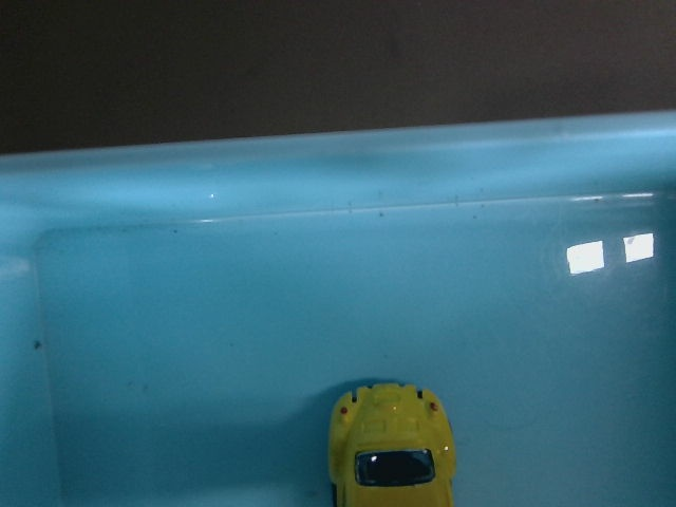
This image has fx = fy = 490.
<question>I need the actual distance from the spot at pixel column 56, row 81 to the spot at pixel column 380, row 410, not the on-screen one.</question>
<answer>Roughly 0.202 metres.</answer>
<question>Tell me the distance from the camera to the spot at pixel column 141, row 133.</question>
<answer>Around 0.218 metres.</answer>
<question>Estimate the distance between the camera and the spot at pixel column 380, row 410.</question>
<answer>Its depth is about 0.198 metres.</answer>
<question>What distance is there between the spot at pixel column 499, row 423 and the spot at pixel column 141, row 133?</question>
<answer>Estimated: 0.204 metres.</answer>
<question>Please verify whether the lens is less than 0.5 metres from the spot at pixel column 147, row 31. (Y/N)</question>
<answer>Y</answer>
